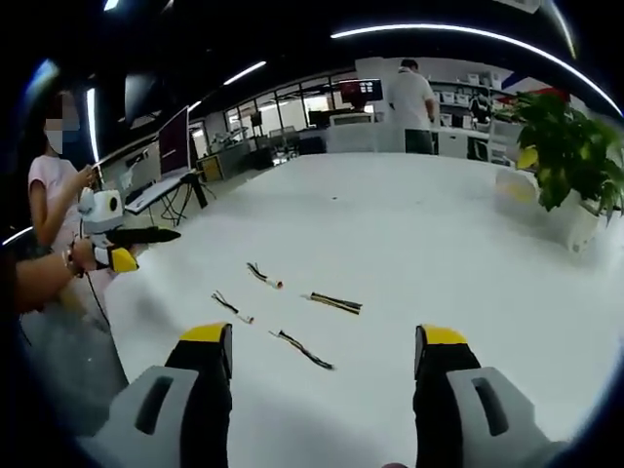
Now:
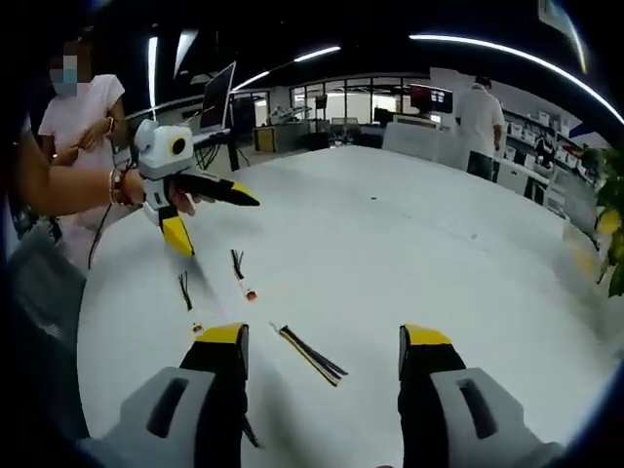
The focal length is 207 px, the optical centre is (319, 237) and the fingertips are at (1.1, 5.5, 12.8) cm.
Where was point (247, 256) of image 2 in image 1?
[260, 264]
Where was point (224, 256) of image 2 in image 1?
[243, 269]
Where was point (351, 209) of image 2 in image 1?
[320, 211]
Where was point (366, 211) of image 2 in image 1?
[330, 211]
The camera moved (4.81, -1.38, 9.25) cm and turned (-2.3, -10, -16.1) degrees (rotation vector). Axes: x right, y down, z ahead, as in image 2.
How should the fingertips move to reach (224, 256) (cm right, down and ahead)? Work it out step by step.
Match in image 1: (243, 269)
Lens distortion: small
Corrected for the turn = (243, 269) rotated by (2.3, 10, 16.1) degrees = (277, 243)
Disparity in x = 277 - 224 = 53 px
Pixels from centre = 277 - 319 = -42 px
Depth = (focal length * move right - pixels from centre * move ahead) / disparity = (207 * 4.81 - (-42) * 9.25) / 53 = (995.67 - (-388.5)) / 53 = 1384.17 / 53 = 26.1 cm
Right of the camera ~ -12.9 cm
Down from the camera ~ 2.6 cm
From the fingertips = (right, down, depth) - fingertips = (-12.9, 2.6, 26.1) - (1.1, 5.5, 12.8) = (-14.0, -2.9, 13.3) cm
If I closed now, would that point be between the fingertips? no
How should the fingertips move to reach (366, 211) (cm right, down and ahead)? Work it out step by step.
Match in image 1: (330, 211)
Lens distortion: small
Corrected for the turn = (330, 211) rotated by (2.3, 10, 16.1) degrees = (375, 211)
Disparity in x = 375 - 366 = 9 px, too small to triangulate
Depth ~ 35.9 cm
Right of the camera ~ 8.3 cm
Down from the camera ~ -4.8 cm
From the fingertips = (right, down, depth) - fingertips = (8.3, -4.8, 35.9) - (1.1, 5.5, 12.8) = (7.2, -10.3, 23.1) cm
If I closed now, would that point be between the fingertips? no
